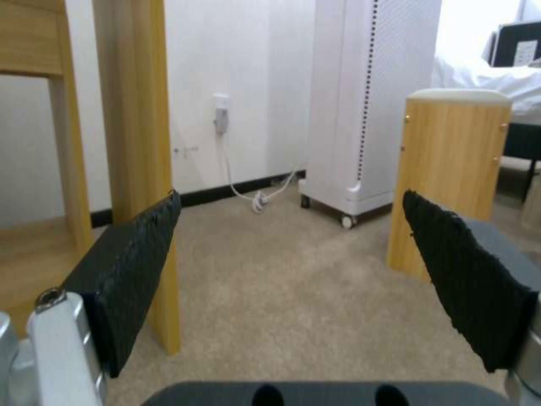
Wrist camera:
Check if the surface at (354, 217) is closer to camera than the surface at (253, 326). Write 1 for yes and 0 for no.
0
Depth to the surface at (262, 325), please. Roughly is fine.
0.62 meters
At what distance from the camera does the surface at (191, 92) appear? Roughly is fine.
1.19 meters
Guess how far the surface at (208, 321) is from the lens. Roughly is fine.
0.63 meters
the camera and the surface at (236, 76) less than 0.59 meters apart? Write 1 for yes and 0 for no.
0
